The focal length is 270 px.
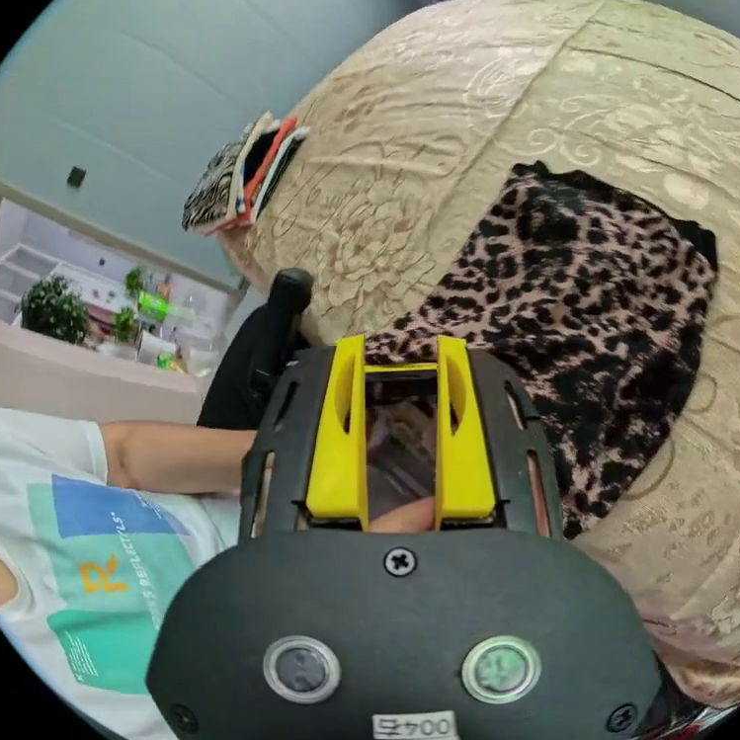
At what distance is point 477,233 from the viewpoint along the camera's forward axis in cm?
38.4

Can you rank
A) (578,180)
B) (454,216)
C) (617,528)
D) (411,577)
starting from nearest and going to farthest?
1. (411,577)
2. (617,528)
3. (578,180)
4. (454,216)

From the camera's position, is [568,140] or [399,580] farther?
[568,140]

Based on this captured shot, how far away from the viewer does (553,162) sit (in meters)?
0.313

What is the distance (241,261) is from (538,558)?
1.084m

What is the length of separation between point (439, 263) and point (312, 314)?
0.966 feet

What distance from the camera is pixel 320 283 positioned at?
0.588 meters

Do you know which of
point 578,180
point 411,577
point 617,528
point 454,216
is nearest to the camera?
point 411,577

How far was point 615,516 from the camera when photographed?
20.2 cm

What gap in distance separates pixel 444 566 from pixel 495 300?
368 millimetres

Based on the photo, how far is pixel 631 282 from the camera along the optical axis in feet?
0.753

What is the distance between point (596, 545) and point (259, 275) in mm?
974

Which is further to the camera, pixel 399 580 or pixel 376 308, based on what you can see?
pixel 376 308

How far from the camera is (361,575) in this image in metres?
0.048

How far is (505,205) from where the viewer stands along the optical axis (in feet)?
1.165

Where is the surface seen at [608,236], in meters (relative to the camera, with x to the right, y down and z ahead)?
(0.309, -0.175, 0.245)

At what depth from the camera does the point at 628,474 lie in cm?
20.3

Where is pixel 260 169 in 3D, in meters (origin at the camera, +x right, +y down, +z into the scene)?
(-0.445, -0.744, 0.842)

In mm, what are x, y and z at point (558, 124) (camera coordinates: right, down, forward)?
(338, -461, 302)

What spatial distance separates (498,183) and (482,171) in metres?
0.049

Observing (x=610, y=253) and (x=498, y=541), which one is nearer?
(x=498, y=541)

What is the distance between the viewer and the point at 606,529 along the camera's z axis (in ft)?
0.667

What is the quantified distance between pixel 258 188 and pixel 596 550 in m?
1.299
